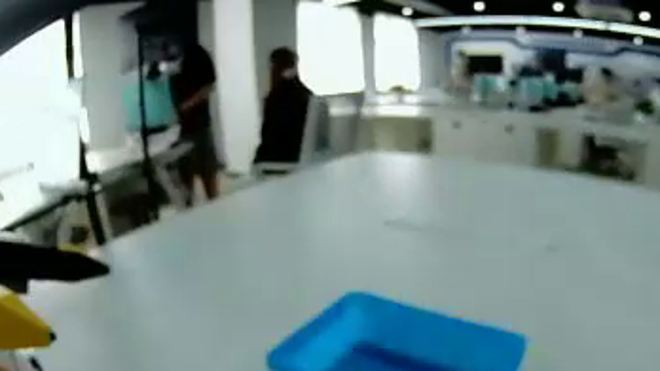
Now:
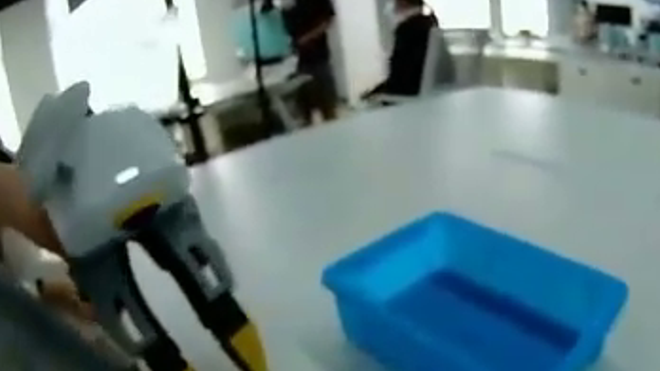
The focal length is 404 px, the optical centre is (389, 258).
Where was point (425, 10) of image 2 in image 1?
[302, 74]
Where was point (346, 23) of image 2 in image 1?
[226, 88]
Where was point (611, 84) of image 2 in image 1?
[485, 134]
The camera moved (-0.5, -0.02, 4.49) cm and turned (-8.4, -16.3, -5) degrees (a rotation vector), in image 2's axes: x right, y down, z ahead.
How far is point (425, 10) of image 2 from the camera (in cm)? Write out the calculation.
In image 1: (302, 74)
Lens distortion: too large to triangulate
Estimated depth ~ 172.3 cm
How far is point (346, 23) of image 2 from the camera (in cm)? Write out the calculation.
In image 1: (226, 88)
Lens distortion: too large to triangulate
Estimated depth ~ 359.4 cm
